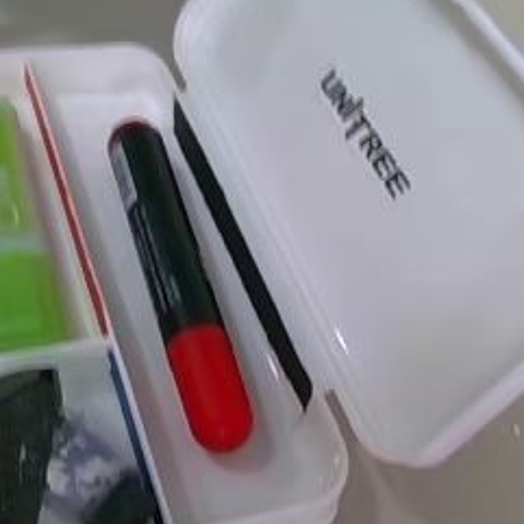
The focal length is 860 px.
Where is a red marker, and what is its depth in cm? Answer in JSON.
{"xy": [181, 301], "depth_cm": 24.9}
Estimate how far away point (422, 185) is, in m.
0.21
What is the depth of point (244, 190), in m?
0.27
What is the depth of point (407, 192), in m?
0.21
